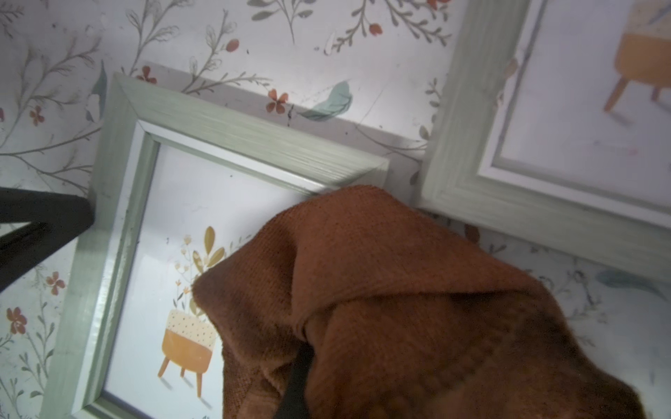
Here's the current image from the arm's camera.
Query: Is the distance from the camera to the point at (512,218) greater than the distance to the point at (326,333)?
Result: yes
Query: Is the distance from the camera to the point at (363,166) greater than the distance to the point at (88,214)?
Result: no
Query: Is the distance from the camera to the point at (505,61) greater than the distance to the point at (141,77)?
Result: no
Query: Is the point at (475,196) more distant from the camera than 3in?
Result: yes
Query: How much is the distance from the point at (88,214) to the point at (505,61)?
Result: around 8.6in
Query: Tell me how far it is between the point at (141,77) and the point at (475,196).
Result: around 7.4in
